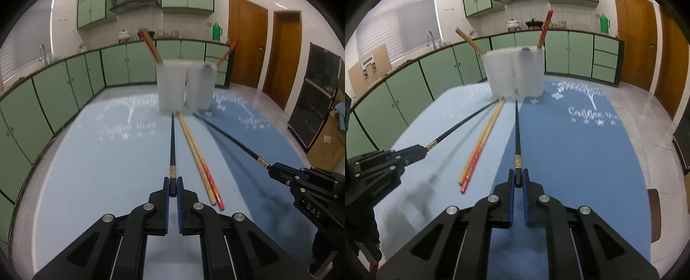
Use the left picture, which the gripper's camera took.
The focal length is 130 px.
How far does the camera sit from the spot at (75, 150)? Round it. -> 9 inches
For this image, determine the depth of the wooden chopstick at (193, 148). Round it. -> 9 inches
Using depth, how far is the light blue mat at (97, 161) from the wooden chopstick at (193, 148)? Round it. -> 7 inches
